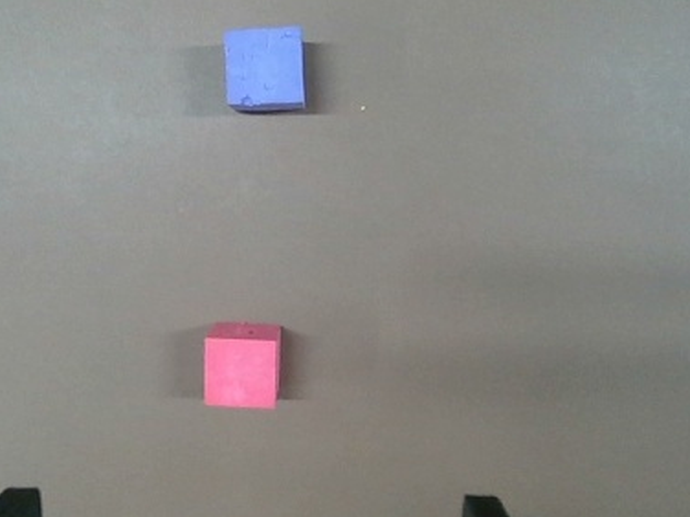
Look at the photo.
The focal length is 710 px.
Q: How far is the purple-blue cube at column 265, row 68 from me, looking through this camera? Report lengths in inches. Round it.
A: I'd say 22 inches.
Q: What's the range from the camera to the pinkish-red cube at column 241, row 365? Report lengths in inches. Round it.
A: Approximately 23 inches.
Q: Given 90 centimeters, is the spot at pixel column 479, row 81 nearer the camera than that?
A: yes
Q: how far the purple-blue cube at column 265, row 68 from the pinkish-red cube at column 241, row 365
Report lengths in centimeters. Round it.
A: Close to 24 centimeters.
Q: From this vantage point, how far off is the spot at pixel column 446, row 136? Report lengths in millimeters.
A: It's roughly 630 millimeters from the lens.
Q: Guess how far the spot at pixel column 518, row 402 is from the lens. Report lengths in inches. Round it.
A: Roughly 26 inches from the viewpoint.
